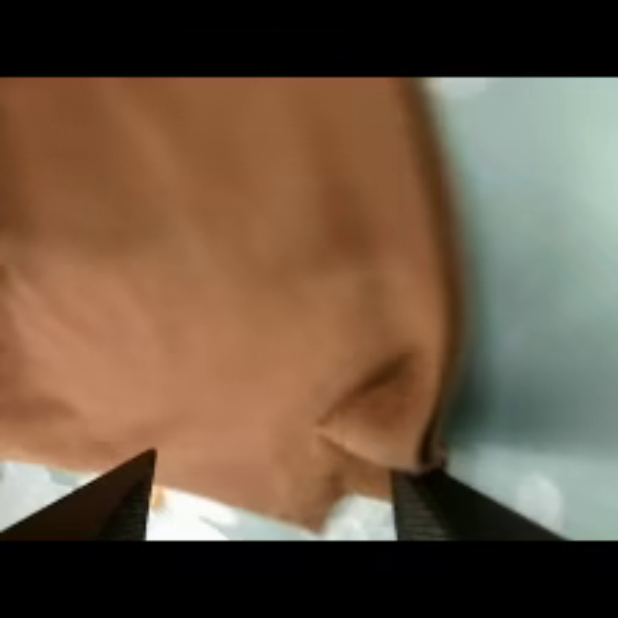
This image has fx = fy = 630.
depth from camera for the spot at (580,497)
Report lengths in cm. About 15.6 cm
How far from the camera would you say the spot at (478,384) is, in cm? About 15.3 cm
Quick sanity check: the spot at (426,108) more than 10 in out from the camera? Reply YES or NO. NO
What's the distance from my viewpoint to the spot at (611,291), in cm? About 12.2 cm
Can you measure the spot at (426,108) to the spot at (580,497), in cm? About 10.2 cm
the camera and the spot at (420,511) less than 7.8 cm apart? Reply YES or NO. NO
